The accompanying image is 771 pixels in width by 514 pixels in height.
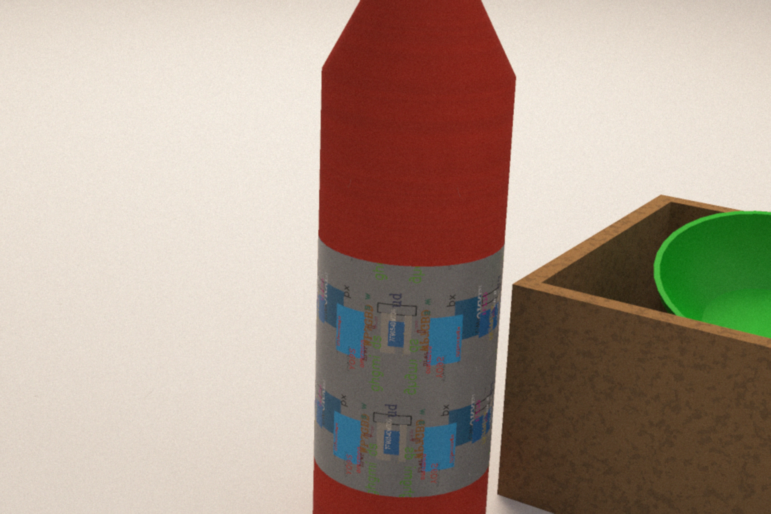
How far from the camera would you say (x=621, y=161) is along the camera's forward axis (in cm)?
136.0

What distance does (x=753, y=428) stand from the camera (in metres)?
0.62

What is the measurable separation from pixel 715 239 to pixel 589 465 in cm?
15.5

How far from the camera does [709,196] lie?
1.25 meters

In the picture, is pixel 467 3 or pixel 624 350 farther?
pixel 624 350

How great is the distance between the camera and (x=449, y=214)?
579 mm

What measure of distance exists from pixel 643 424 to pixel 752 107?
1.06 meters

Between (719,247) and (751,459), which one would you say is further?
(719,247)

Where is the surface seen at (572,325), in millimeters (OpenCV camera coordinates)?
(92, 34, 656)

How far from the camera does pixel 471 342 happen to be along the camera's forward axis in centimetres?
60.8

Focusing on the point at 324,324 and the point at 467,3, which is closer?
the point at 467,3

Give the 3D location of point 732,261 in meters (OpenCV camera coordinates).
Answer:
(0.193, 0.002, 0.741)

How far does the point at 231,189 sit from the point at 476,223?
0.66m

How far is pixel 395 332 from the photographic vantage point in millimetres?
596

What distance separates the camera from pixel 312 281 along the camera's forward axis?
39.44 inches

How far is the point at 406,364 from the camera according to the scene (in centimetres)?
60.0

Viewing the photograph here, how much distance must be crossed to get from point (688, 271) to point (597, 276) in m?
0.05

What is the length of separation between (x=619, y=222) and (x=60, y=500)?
0.35 m

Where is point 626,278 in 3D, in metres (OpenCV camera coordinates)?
(0.141, 0.012, 0.777)

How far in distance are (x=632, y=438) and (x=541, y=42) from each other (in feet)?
4.59

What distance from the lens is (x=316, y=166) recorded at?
1302 millimetres

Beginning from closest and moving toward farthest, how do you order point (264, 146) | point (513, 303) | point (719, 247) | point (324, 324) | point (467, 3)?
1. point (467, 3)
2. point (324, 324)
3. point (513, 303)
4. point (719, 247)
5. point (264, 146)

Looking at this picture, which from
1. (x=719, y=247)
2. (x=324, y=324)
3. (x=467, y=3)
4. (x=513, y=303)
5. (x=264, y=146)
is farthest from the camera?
(x=264, y=146)
